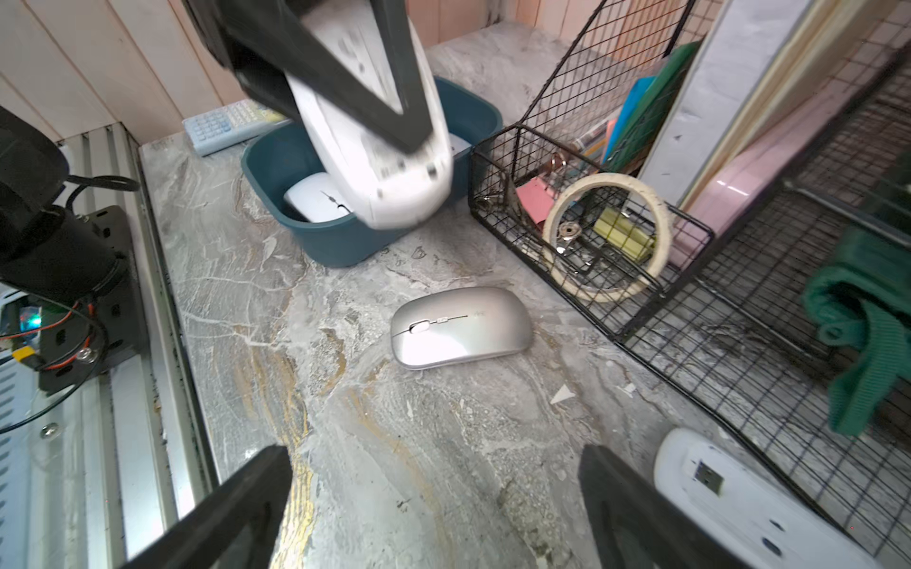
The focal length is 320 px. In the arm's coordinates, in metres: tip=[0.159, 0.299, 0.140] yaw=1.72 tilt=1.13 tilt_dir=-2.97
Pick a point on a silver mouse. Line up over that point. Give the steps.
Silver mouse: pixel (461, 326)
Going straight down, the gripper lands at: (449, 508)
Offset right in the image ≈ 0.010 m
Offset up in the image ≈ 0.106 m
Image right, in the arm's axes = (cos(yaw), sin(yaw)) = (cos(1.72), sin(1.72)) = (-0.149, 0.989)
Image up, in the arm's axes = (-sin(yaw), cos(yaw)) = (-0.989, -0.149)
Move = offset right * image right + offset up * image up = 0.010 * (-0.149, 0.989) + 0.106 * (-0.989, -0.149) = (-0.106, -0.006) m
Goal = tip + move = (0.159, 0.299) + (-0.106, -0.006) = (0.053, 0.293) m
Distance to move = sqrt((-0.106)^2 + (-0.006)^2) = 0.106 m
Lined up to begin with (within 0.02 m)? 0.106 >= 0.02, so no
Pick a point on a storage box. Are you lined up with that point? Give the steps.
Storage box: pixel (344, 246)
Going straight down, the gripper lands at: (449, 508)
Offset right in the image ≈ -0.090 m
Offset up in the image ≈ 0.175 m
Image right, in the arm's axes = (cos(yaw), sin(yaw)) = (cos(1.72), sin(1.72)) = (-0.149, 0.989)
Image up, in the arm's axes = (-sin(yaw), cos(yaw)) = (-0.989, -0.149)
Move = offset right * image right + offset up * image up = -0.090 * (-0.149, 0.989) + 0.175 * (-0.989, -0.149) = (-0.160, -0.115) m
Goal = tip + move = (0.159, 0.299) + (-0.160, -0.115) = (-0.001, 0.184) m
Distance to move = sqrt((-0.160)^2 + (-0.115)^2) = 0.197 m
Lined up (within 0.02 m)? 0.197 >= 0.02, so no
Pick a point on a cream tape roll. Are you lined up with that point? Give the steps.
Cream tape roll: pixel (605, 178)
Going straight down, the gripper lands at: (449, 508)
Offset right in the image ≈ 0.123 m
Offset up in the image ≈ 0.192 m
Image right, in the arm's axes = (cos(yaw), sin(yaw)) = (cos(1.72), sin(1.72)) = (-0.149, 0.989)
Image up, in the arm's axes = (-sin(yaw), cos(yaw)) = (-0.989, -0.149)
Move = offset right * image right + offset up * image up = 0.123 * (-0.149, 0.989) + 0.192 * (-0.989, -0.149) = (-0.208, 0.093) m
Goal = tip + move = (0.159, 0.299) + (-0.208, 0.093) = (-0.049, 0.392) m
Distance to move = sqrt((-0.208)^2 + 0.093^2) = 0.228 m
Lined up (within 0.02 m)? 0.228 >= 0.02, so no
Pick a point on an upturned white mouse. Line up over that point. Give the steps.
Upturned white mouse: pixel (740, 498)
Going straight down, the gripper lands at: (449, 508)
Offset right in the image ≈ 0.161 m
Offset up in the image ≈ 0.004 m
Image right, in the arm's axes = (cos(yaw), sin(yaw)) = (cos(1.72), sin(1.72)) = (-0.149, 0.989)
Image up, in the arm's axes = (-sin(yaw), cos(yaw)) = (-0.989, -0.149)
Move = offset right * image right + offset up * image up = 0.161 * (-0.149, 0.989) + 0.004 * (-0.989, -0.149) = (-0.028, 0.159) m
Goal = tip + move = (0.159, 0.299) + (-0.028, 0.159) = (0.131, 0.458) m
Distance to move = sqrt((-0.028)^2 + 0.159^2) = 0.161 m
Lined up to begin with (within 0.02 m)? 0.161 >= 0.02, so no
